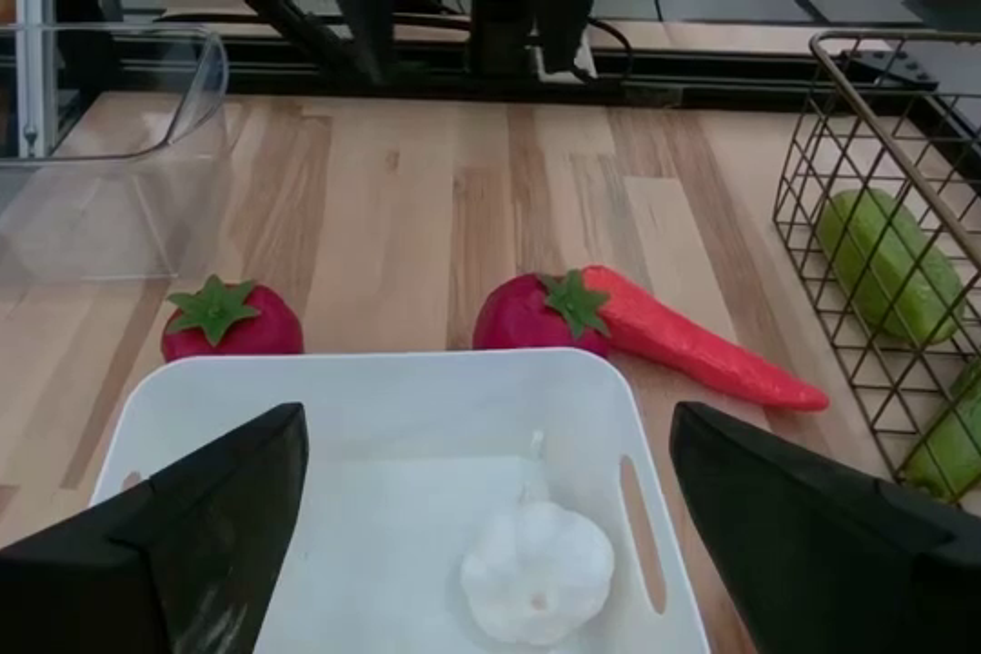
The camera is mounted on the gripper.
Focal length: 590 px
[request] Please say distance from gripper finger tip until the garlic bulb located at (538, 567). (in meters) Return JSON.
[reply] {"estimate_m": 0.129}
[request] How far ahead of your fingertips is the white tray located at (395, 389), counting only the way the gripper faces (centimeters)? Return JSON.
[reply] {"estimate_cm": 14.0}
